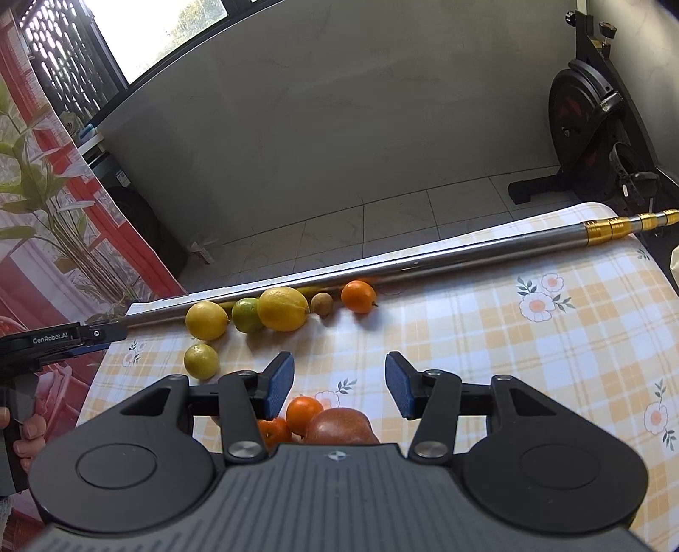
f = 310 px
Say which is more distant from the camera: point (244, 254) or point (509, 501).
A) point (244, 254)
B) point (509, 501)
A)
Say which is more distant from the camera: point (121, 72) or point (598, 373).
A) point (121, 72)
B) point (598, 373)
A)
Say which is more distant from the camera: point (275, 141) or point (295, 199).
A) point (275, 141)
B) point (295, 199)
B)
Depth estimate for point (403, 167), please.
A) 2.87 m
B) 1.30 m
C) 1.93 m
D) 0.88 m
B)
